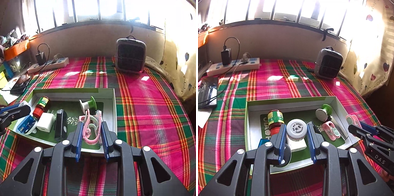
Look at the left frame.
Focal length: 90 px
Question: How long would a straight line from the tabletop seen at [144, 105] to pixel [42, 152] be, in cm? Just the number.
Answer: 23.8

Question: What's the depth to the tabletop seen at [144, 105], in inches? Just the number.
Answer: 8.8

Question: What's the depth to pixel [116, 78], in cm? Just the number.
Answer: 31.6

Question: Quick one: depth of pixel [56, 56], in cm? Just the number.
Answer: 42.9

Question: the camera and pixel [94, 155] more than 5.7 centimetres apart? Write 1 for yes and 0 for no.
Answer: 1

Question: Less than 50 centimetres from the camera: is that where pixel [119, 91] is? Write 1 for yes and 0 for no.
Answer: 1

